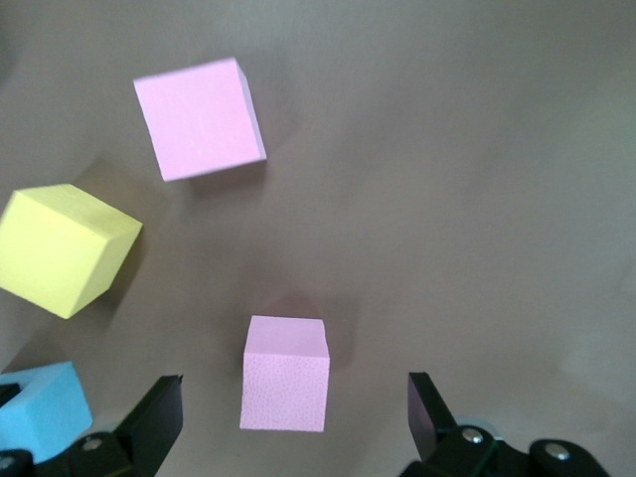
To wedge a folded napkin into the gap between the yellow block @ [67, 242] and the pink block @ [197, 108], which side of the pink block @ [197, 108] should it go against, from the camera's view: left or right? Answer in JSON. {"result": "left"}
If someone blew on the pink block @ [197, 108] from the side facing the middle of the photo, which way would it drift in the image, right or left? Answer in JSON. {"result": "left"}
